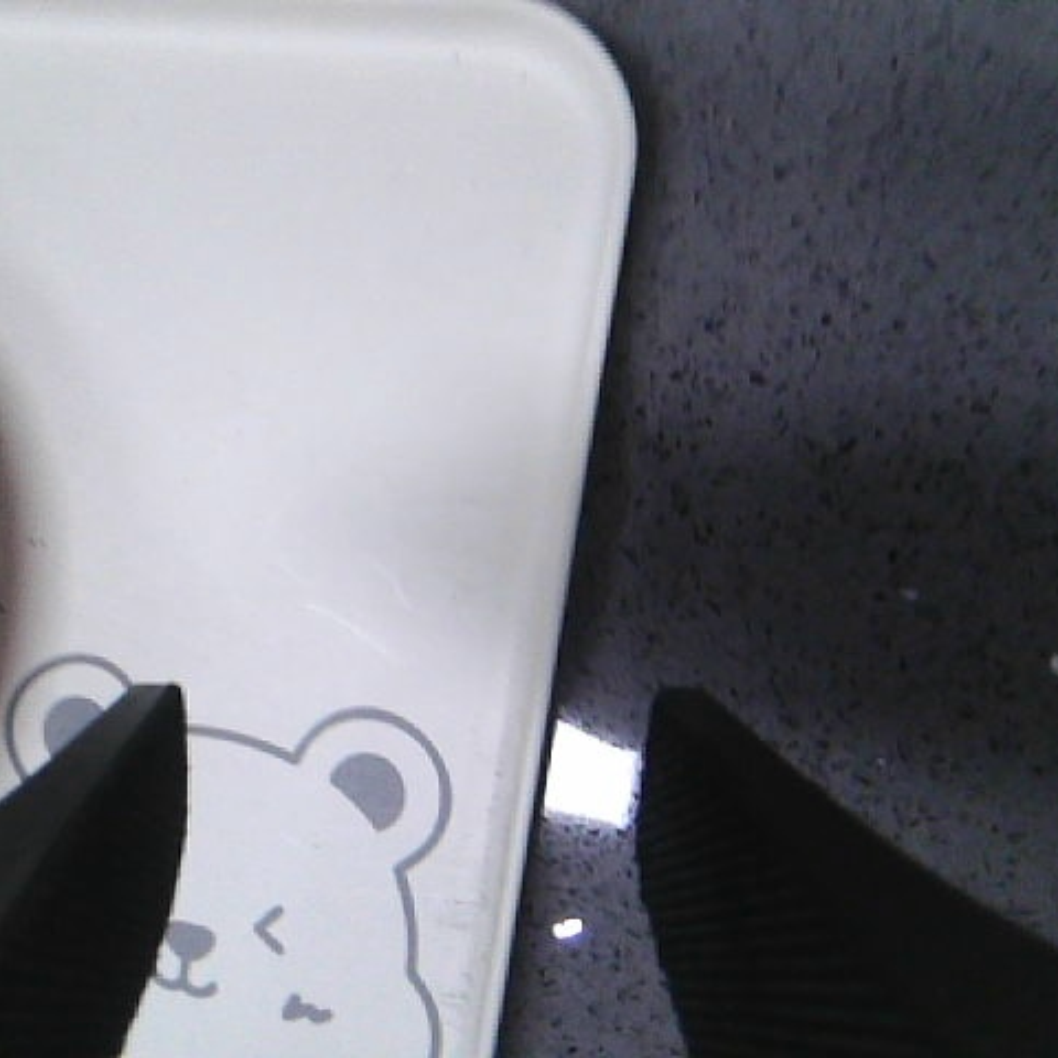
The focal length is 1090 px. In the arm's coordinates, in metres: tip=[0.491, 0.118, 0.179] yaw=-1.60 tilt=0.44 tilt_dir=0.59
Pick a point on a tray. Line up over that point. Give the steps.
Tray: at (228, 292)
Where the gripper would land: (543, 640)
Error right in the image ≈ -0.073 m
Error up in the image ≈ 0.073 m
Image right, in the arm's axes = (cos(yaw), sin(yaw)) = (cos(-1.60), sin(-1.60)) = (-0.029, -1.000)
Image up, in the arm's axes = (-sin(yaw), cos(yaw)) = (1.000, -0.029)
Move = error right * image right + error up * image up = -0.073 * (-0.029, -1.000) + 0.073 * (1.000, -0.029) = (0.075, 0.071) m
New position = tip + move = (0.491, 0.118) + (0.075, 0.071) = (0.566, 0.189) m
Distance to move = sqrt(0.075^2 + 0.071^2) = 0.103 m
Already lined up (within 0.02 m)? 0.103 >= 0.02, so no
